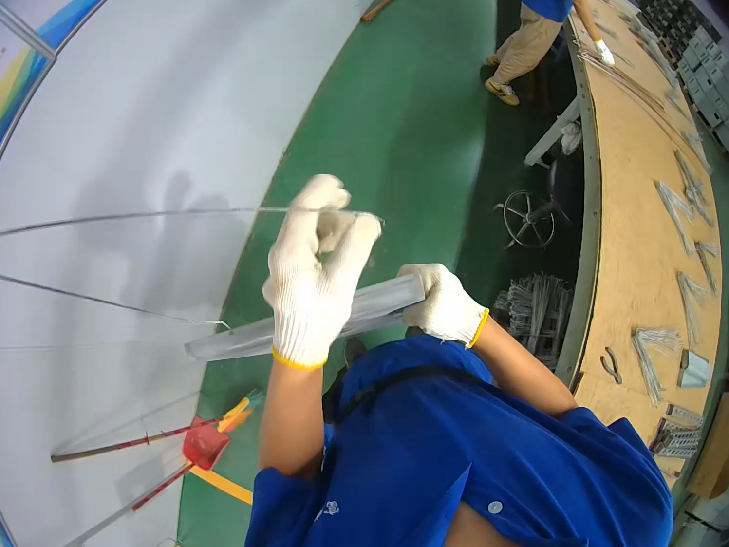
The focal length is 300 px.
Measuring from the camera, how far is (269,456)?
275 millimetres

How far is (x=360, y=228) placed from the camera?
0.24m

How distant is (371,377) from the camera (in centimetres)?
47.7

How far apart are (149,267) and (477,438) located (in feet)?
3.14

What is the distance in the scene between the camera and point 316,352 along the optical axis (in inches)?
9.92

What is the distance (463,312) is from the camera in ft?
1.15

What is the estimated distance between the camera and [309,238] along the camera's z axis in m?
0.24

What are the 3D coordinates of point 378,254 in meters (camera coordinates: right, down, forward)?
(0.061, -0.086, 1.351)

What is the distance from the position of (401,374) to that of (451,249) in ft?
3.27

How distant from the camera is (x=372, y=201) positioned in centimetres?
139.9

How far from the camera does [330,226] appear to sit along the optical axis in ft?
0.95

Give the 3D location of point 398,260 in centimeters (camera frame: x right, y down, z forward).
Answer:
(14.7, -5.7, 131.3)

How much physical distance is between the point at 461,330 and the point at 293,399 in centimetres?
20.8

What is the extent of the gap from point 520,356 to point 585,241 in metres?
0.66

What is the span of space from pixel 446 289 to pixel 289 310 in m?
0.19

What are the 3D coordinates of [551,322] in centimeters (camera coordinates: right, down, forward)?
(80.2, 19.4, 109.1)

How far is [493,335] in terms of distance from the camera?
347mm
